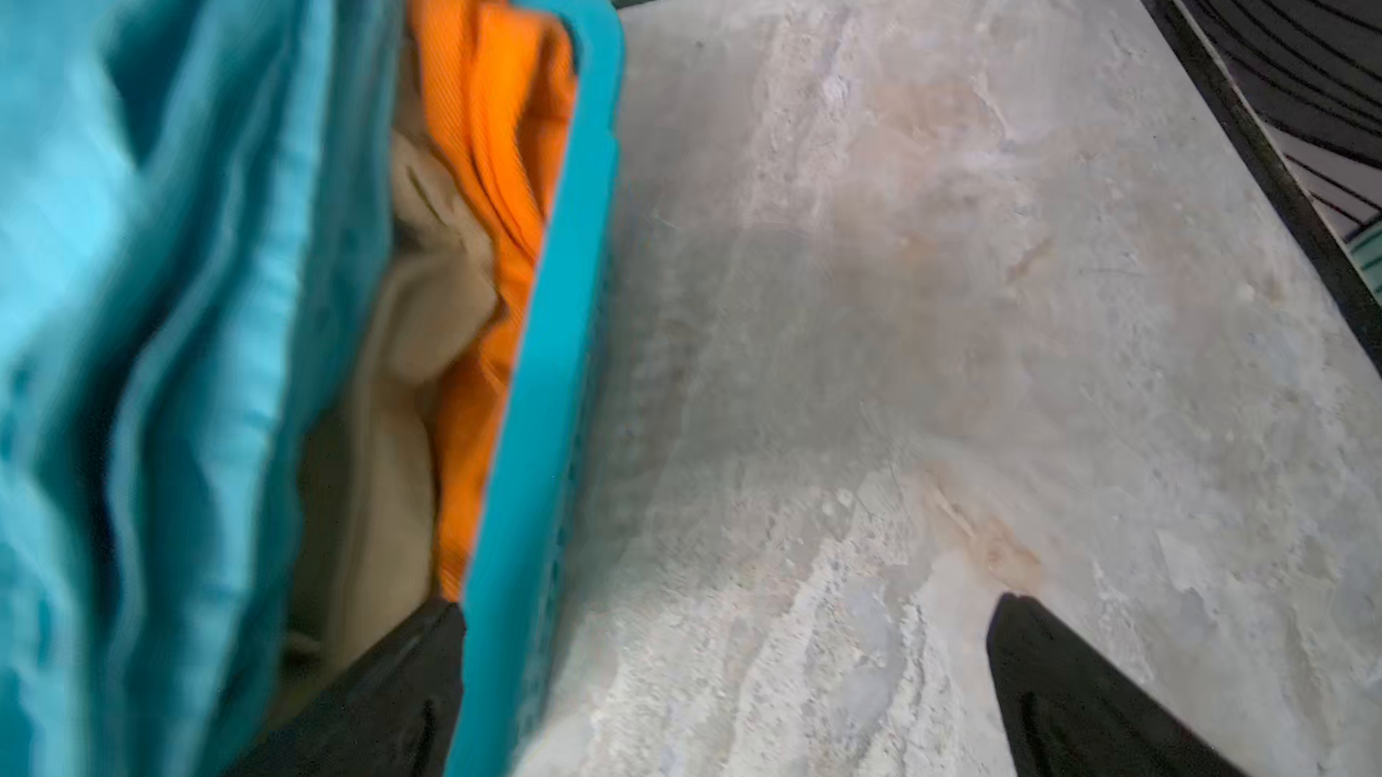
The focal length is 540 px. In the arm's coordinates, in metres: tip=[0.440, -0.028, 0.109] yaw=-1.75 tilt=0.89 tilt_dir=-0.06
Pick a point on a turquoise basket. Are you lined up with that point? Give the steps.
Turquoise basket: pixel (537, 468)
Going straight down, the gripper lands at: (751, 607)
Offset right in the picture ~ -0.040 m
Offset up in the picture ~ 0.028 m
Picture right, in the arm's axes = (cos(yaw), sin(yaw)) = (cos(-1.75), sin(-1.75)) = (-0.178, -0.984)
Picture up, in the arm's axes = (-sin(yaw), cos(yaw)) = (0.984, -0.178)
Move = offset right * picture right + offset up * picture up = -0.040 * (-0.178, -0.984) + 0.028 * (0.984, -0.178) = (0.035, 0.034) m
New position = tip + move = (0.440, -0.028) + (0.035, 0.034) = (0.475, 0.006) m
Length of the move = sqrt(0.035**2 + 0.034**2) = 0.049 m
Lined up (within 0.02 m)? 0.049 >= 0.02, so no
